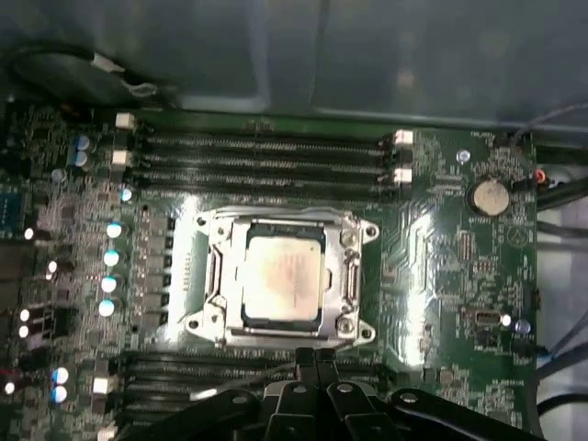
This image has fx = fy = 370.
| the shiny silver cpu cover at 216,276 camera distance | 195 millimeters |
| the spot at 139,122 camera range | 192 millimeters |
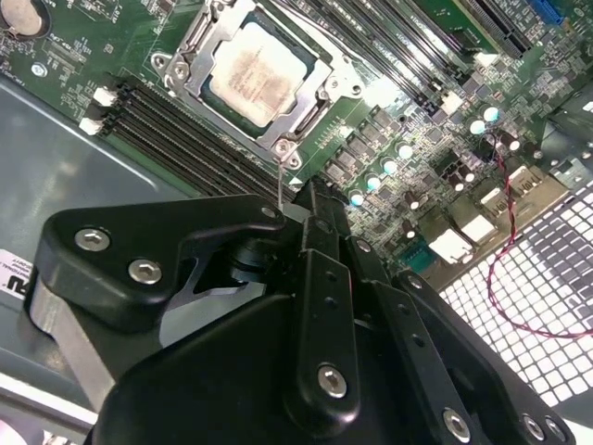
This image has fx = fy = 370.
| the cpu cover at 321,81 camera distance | 196 millimeters |
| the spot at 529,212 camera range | 205 millimeters |
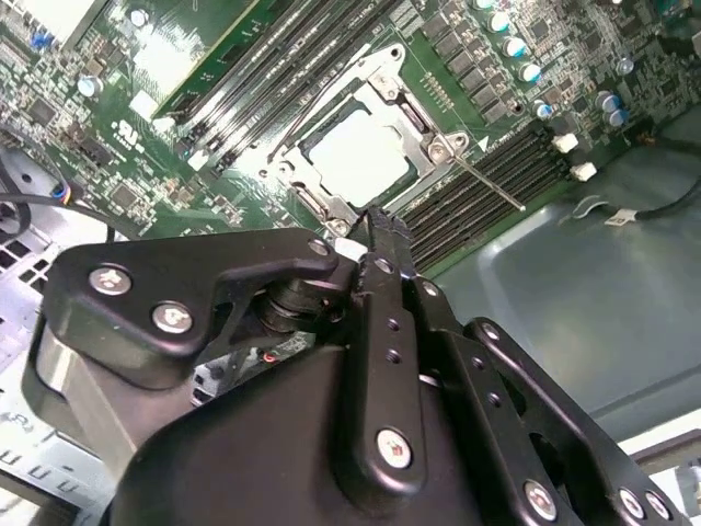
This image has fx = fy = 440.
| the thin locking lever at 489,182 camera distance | 240 millimeters |
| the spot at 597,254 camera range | 204 millimeters |
